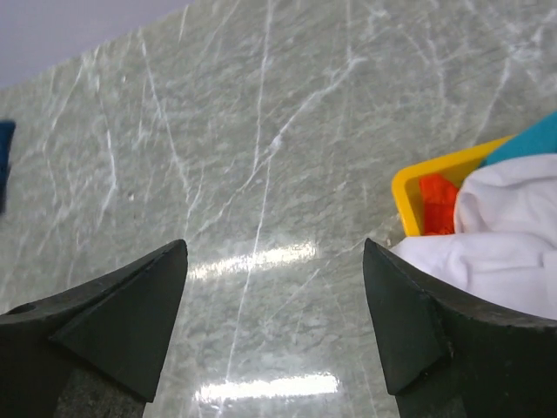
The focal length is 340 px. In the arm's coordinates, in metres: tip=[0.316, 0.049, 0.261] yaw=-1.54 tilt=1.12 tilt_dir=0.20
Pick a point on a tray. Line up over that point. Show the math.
Tray: at (413, 185)
Going straight down, the gripper lands at: (360, 268)
Gap right in the picture ≈ 0.061 m
Gap up in the picture ≈ 0.074 m
Picture right, in the arm's axes = (cos(yaw), sin(yaw)) = (cos(-1.54), sin(-1.54)) = (0.031, -1.000)
Picture up, in the arm's axes = (-sin(yaw), cos(yaw)) = (1.000, 0.031)
Move = gap right × picture right + gap up × picture up = 0.061 × (0.031, -1.000) + 0.074 × (1.000, 0.031) = (0.076, -0.059) m
Goal = tip + move = (0.316, 0.049) + (0.076, -0.059) = (0.392, -0.010) m
Distance to move = √(0.076² + (-0.059)²) = 0.096 m
Lined up before the move (within 0.02 m)? 0.096 ≥ 0.02, so no
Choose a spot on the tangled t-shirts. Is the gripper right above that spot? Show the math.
Tangled t-shirts: at (496, 239)
Going straight down, the gripper lands at: (360, 268)
Gap right in the picture ≈ 0.119 m
Gap up in the picture ≈ 0.017 m
Picture right, in the arm's axes = (cos(yaw), sin(yaw)) = (cos(-1.54), sin(-1.54)) = (0.031, -1.000)
Picture up, in the arm's axes = (-sin(yaw), cos(yaw)) = (1.000, 0.031)
Move = gap right × picture right + gap up × picture up = 0.119 × (0.031, -1.000) + 0.017 × (1.000, 0.031) = (0.021, -0.118) m
Goal = tip + move = (0.316, 0.049) + (0.021, -0.118) = (0.337, -0.069) m
Distance to move = √(0.021² + (-0.118)²) = 0.120 m
Lined up (within 0.02 m)? 0.120 ≥ 0.02, so no
